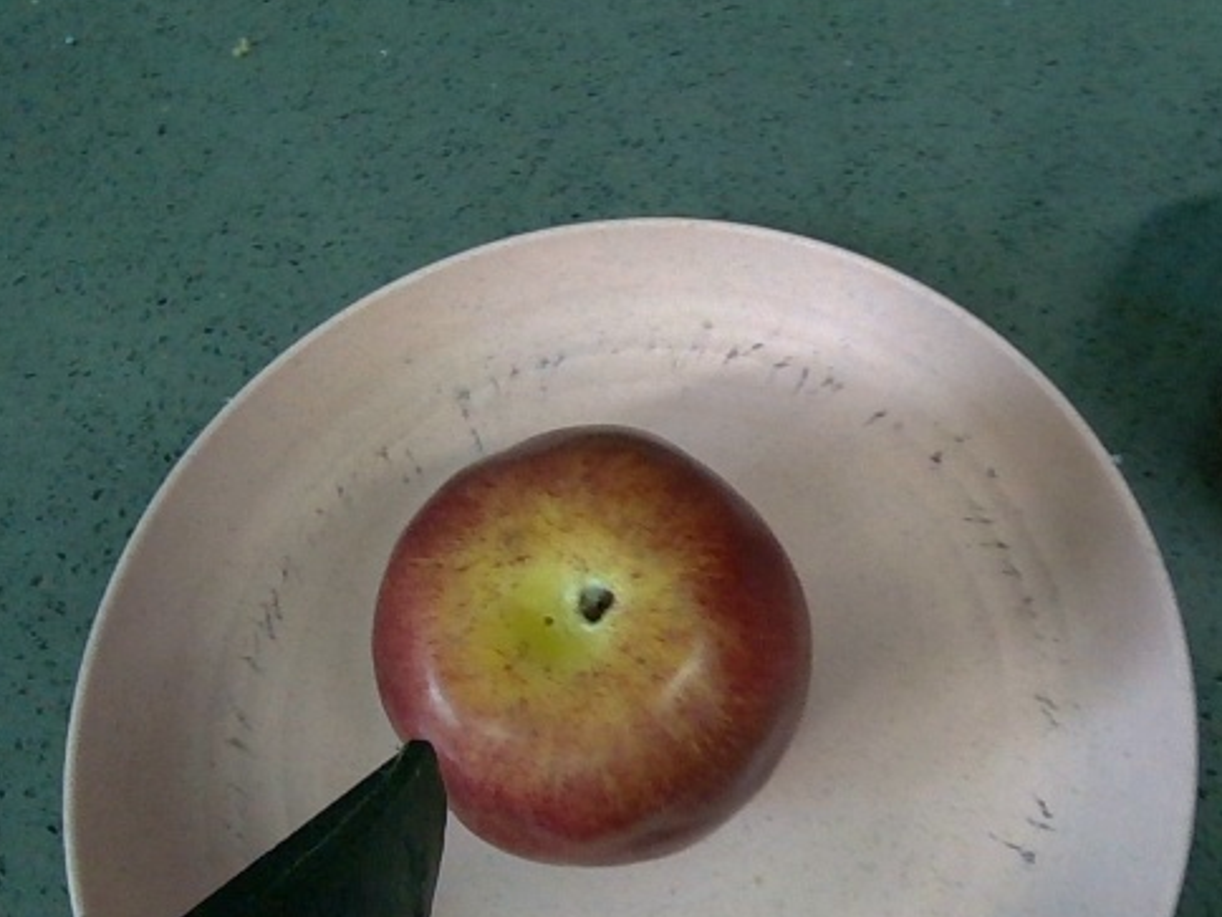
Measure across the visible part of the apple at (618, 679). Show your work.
True size ≈ 7.4 cm
Endpoints: (470, 467), (718, 823)
Size in the image = √((718 − 470)² + (823 − 467)²) = 434 px
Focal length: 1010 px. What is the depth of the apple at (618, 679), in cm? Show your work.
Distance from the camera = focal length × true size ÷ size in the image = 1010 × 7.4 ÷ 434 = 17.2 cm
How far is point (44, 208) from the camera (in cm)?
29.4
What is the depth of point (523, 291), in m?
0.252
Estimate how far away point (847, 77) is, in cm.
31.2
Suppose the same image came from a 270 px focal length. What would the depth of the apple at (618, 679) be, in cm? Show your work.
Distance from the camera = focal length × true size ÷ size in the image = 270 × 7.4 ÷ 434 = 4.6 cm
